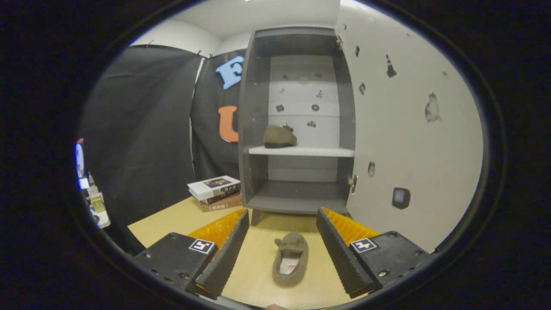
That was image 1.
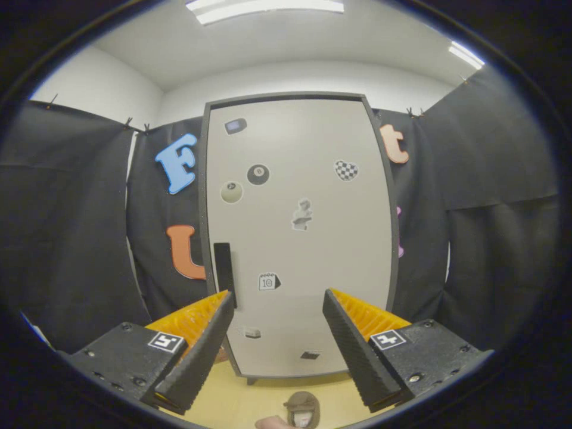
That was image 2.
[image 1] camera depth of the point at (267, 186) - 61.7 centimeters
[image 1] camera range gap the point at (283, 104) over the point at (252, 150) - 18.5 centimeters
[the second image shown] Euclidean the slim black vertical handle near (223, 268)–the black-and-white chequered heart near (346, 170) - 34.7 centimeters
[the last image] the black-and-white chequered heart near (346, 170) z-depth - 38.5 centimeters
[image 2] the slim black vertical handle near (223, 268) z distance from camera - 36.7 centimeters
